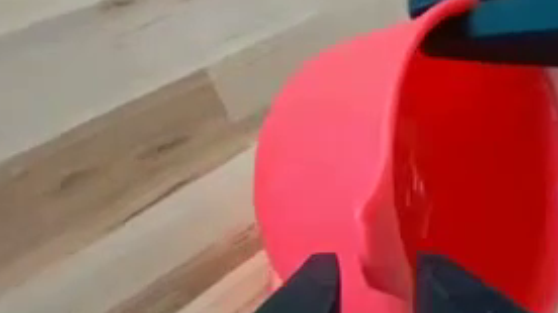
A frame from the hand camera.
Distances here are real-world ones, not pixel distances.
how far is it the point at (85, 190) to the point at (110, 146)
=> Roughly 2.2 centimeters
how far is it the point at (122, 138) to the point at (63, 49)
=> Roughly 4.3 centimeters
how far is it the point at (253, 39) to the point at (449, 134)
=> Roughly 17.9 centimeters
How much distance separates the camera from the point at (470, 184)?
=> Roughly 17.3 centimeters
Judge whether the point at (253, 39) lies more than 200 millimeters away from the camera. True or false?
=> True
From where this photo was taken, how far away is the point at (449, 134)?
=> Roughly 17.3 centimeters
